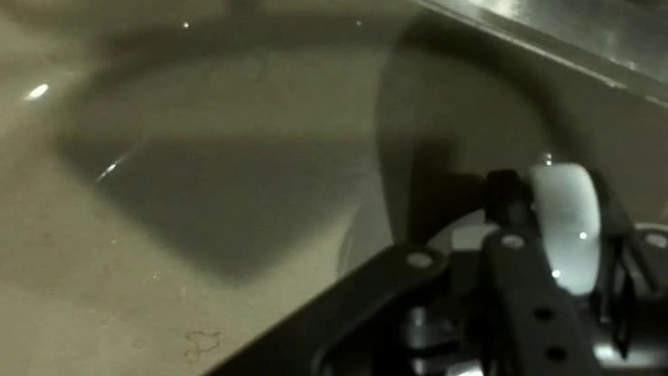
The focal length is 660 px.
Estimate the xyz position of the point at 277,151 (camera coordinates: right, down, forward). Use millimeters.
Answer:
(-17, -11, 208)

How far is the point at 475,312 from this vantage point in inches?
4.80

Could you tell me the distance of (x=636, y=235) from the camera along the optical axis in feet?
0.412

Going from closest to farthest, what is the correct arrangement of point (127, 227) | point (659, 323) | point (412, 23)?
point (659, 323)
point (412, 23)
point (127, 227)

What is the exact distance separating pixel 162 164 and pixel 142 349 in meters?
0.077

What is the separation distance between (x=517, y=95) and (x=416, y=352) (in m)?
0.096

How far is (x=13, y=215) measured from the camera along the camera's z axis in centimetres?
23.5

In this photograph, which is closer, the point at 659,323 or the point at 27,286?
the point at 659,323

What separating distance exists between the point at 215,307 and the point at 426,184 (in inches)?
3.47

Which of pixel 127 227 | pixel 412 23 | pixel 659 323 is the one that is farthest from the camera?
pixel 127 227

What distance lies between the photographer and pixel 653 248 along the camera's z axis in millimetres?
120

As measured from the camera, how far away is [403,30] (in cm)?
18.4

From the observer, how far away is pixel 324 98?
0.647ft

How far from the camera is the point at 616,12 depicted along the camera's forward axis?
1.102ft

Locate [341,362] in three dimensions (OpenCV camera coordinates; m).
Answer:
(0.001, 0.027, 0.103)

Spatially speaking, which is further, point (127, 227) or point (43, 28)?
point (127, 227)

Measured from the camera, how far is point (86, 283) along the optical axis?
244 mm

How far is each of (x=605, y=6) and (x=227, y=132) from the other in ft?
0.762

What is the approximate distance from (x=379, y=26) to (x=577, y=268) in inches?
3.48

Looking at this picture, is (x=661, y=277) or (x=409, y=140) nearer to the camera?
(x=661, y=277)

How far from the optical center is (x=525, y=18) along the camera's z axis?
0.339 m

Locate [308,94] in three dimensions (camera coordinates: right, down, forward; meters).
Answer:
(-0.007, -0.028, 0.197)

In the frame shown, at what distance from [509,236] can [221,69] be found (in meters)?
0.108
